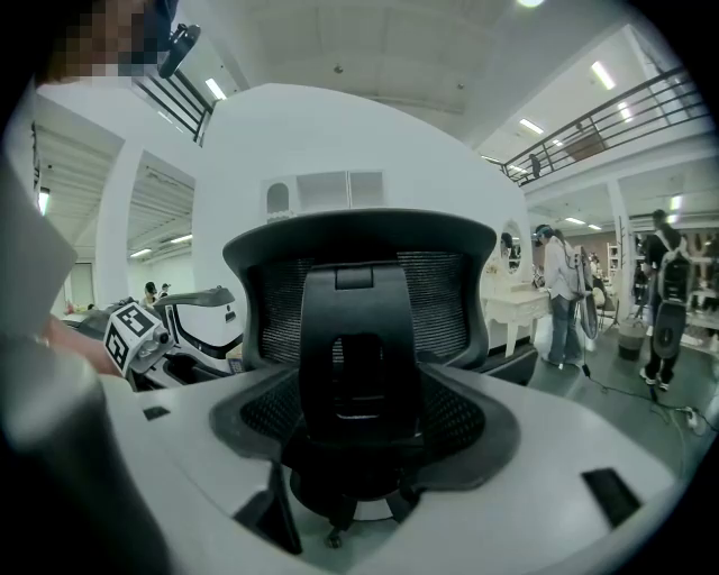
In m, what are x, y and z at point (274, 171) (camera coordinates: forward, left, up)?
(1.286, 0.782, 1.023)

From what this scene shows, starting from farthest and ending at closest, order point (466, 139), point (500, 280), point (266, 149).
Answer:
point (466, 139) > point (500, 280) > point (266, 149)

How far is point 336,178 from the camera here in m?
1.25

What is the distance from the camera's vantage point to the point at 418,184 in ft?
4.55

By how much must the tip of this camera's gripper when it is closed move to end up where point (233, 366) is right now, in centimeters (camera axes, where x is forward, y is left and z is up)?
(74.4, 78.8, -46.9)

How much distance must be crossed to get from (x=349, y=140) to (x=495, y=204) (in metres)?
1.73

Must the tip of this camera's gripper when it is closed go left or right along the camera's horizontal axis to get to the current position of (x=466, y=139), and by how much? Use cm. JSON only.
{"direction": "right", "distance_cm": 353.4}

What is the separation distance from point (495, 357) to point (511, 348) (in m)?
0.53

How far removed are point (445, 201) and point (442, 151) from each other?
0.61 m

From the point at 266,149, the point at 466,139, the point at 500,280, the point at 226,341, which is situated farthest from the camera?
the point at 466,139

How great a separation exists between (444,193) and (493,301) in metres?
1.19

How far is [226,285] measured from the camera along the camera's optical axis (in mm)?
1362

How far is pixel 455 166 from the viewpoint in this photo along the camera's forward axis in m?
1.44

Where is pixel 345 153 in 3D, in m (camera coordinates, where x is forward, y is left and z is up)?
(1.297, 0.134, 1.163)

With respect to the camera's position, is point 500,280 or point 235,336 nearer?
point 235,336

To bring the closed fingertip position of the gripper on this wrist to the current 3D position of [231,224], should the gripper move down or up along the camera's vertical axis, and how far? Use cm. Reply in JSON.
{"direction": "up", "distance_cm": 61.0}

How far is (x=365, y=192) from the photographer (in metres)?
1.35

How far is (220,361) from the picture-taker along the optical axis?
0.94 meters

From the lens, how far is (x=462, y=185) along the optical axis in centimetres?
145.9

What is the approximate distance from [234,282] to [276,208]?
2.598 feet

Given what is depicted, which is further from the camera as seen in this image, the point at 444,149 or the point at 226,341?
the point at 444,149

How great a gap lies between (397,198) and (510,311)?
146.8 centimetres

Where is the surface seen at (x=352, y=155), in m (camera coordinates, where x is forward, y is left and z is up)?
(1.303, 0.074, 1.140)

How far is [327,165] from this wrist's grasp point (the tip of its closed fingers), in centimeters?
163.1

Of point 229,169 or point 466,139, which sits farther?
point 466,139

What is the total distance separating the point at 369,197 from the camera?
1354 mm

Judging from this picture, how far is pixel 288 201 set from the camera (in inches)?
47.03
